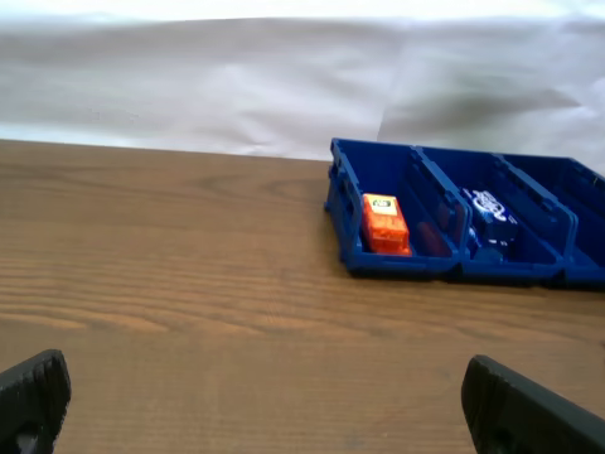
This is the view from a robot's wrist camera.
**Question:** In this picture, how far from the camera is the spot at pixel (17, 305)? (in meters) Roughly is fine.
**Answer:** 0.30 m

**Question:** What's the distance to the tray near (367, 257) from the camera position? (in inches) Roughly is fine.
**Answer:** 15 in

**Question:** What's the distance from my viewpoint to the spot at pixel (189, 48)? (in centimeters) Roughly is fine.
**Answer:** 53 cm

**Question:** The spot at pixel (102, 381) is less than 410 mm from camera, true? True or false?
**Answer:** True

